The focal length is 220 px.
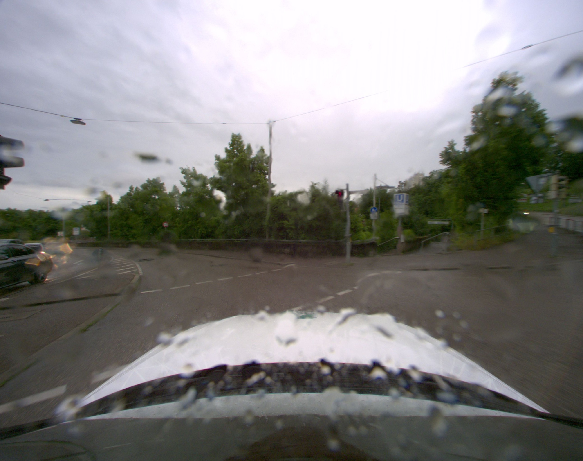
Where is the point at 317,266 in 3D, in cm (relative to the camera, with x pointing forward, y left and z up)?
(903, -91, -152)

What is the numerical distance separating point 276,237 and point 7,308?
1164 centimetres

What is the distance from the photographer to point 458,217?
13211mm

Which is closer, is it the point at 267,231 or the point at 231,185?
the point at 267,231

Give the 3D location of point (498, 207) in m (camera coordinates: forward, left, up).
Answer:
(13.84, -12.86, 1.35)

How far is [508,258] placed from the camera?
840cm

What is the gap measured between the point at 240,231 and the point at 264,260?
26.6 feet

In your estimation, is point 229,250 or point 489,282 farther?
point 229,250

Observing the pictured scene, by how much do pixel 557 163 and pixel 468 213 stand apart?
107m

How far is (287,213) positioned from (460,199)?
11.5 metres

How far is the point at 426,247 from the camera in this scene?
64.8 feet

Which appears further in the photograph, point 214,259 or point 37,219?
point 37,219

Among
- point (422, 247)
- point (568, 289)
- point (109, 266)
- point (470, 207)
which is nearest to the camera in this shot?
point (568, 289)

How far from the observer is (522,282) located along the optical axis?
5.45m

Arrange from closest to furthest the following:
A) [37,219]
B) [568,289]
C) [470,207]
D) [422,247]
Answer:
[568,289] < [470,207] < [422,247] < [37,219]

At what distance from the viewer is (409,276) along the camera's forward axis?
6.66 meters

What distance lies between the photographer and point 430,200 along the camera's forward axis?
5647 cm

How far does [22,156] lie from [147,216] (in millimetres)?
30479

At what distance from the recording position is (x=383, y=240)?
16809 mm

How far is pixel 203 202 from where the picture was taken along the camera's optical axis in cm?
2506

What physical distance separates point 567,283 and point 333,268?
605 centimetres

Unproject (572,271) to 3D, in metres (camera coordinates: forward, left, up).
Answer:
(6.27, -7.96, -1.21)

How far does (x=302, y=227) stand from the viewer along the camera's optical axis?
15.1 metres
